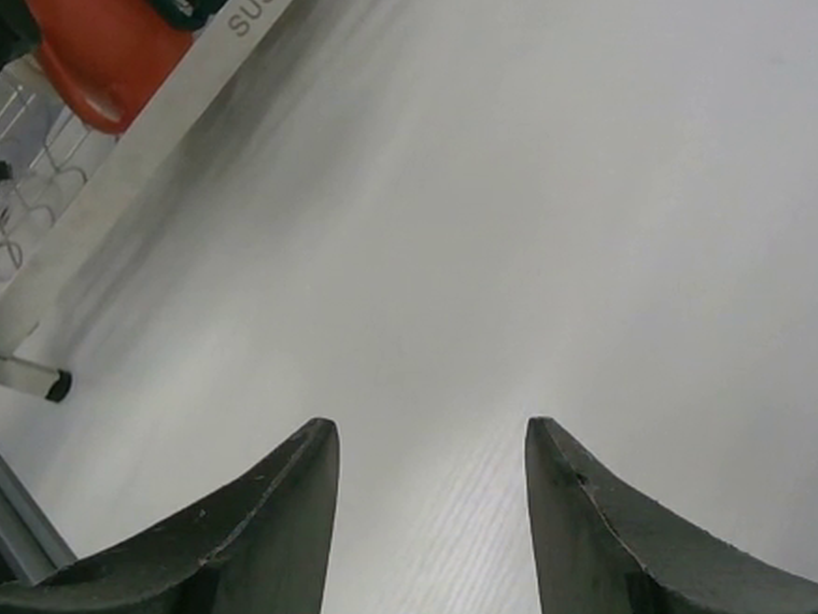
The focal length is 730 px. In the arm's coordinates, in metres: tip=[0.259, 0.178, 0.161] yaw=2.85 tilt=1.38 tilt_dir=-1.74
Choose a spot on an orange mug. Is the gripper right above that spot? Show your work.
Orange mug: pixel (94, 40)
Where the gripper would land: (649, 549)
Error right in the image ≈ -0.255 m
Error up in the image ≈ 0.296 m
Image right, in the arm's axes = (cos(yaw), sin(yaw)) = (cos(2.85), sin(2.85)) = (-0.958, 0.287)
Image up, in the arm's axes = (-sin(yaw), cos(yaw)) = (-0.287, -0.958)
Move = error right · image right + error up · image up = -0.255 · (-0.958, 0.287) + 0.296 · (-0.287, -0.958) = (0.159, -0.357) m
Goal = tip + move = (0.259, 0.178) + (0.159, -0.357) = (0.418, -0.179) m
Length of the move = √(0.159² + (-0.357)²) = 0.391 m
Lined up (within 0.02 m)? 0.391 ≥ 0.02, so no
